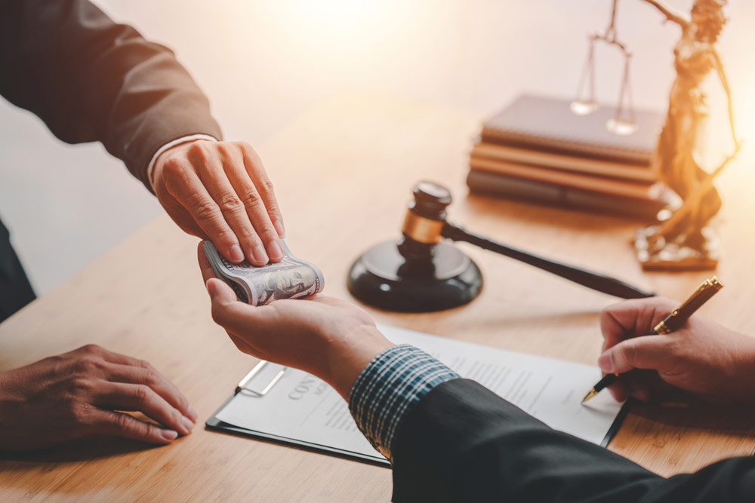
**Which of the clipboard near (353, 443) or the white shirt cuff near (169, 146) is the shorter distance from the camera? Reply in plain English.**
The clipboard is closer.

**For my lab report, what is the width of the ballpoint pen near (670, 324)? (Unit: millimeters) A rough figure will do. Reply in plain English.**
About 11 millimetres across.

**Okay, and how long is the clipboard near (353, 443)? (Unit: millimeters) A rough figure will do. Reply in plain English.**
It's about 303 millimetres long.

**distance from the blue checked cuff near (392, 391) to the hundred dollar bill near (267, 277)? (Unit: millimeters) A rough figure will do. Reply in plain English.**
approx 150 millimetres

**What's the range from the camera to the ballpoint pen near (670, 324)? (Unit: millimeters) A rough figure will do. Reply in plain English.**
770 millimetres.

